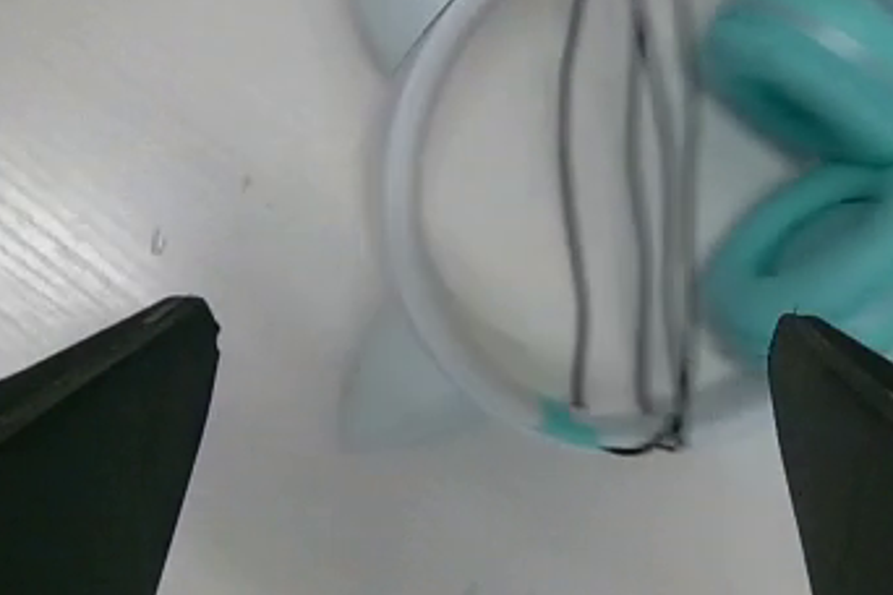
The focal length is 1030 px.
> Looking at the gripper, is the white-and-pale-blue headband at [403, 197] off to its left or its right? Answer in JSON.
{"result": "left"}
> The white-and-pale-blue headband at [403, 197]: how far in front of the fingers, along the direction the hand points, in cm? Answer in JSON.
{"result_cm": 14.3}
